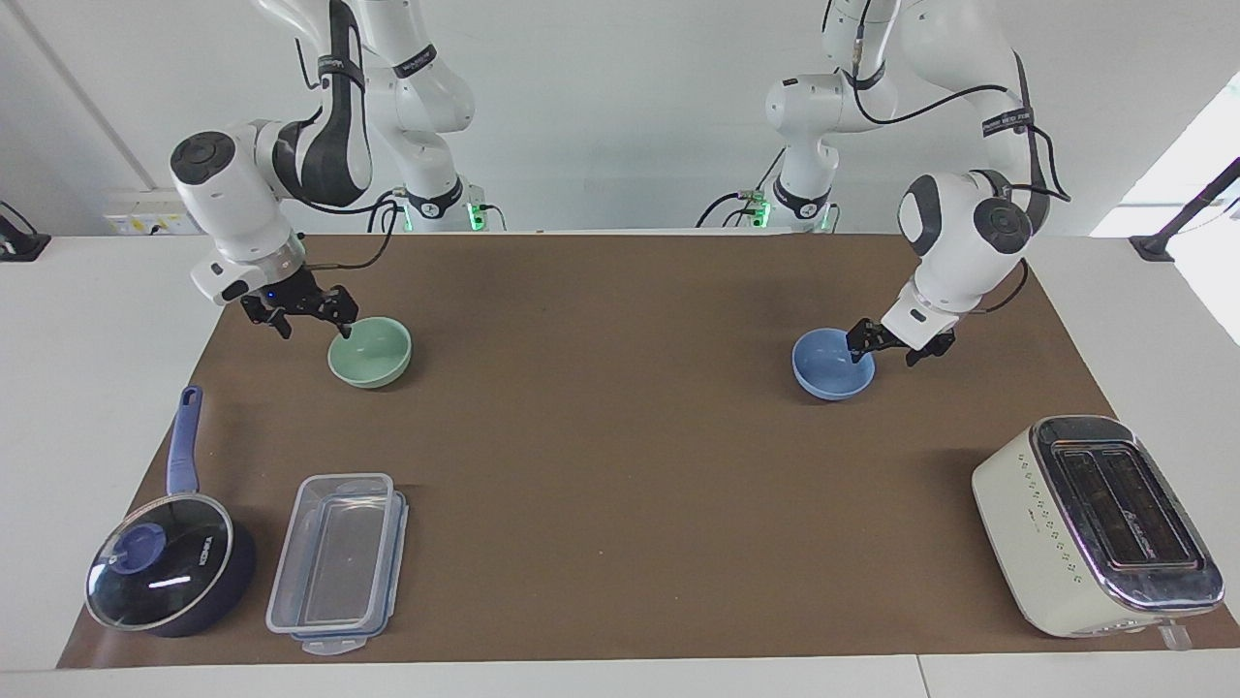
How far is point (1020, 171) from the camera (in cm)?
76.6
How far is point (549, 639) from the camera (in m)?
0.80
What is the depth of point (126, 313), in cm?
110.3
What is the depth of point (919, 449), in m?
0.97
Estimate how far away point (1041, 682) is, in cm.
78.2
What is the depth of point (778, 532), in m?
0.89
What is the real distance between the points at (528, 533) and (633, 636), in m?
0.21
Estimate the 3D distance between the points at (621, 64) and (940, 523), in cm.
133.2
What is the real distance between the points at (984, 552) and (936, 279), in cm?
42.7
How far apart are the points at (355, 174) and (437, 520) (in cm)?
49.9
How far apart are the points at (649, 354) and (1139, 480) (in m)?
0.71
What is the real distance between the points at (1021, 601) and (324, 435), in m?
1.06
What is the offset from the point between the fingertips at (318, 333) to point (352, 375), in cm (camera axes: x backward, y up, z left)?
-8.1, -6.9, -1.7
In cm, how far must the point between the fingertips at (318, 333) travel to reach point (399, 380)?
14.9
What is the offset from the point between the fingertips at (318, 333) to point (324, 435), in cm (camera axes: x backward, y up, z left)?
-3.6, -16.5, 0.9
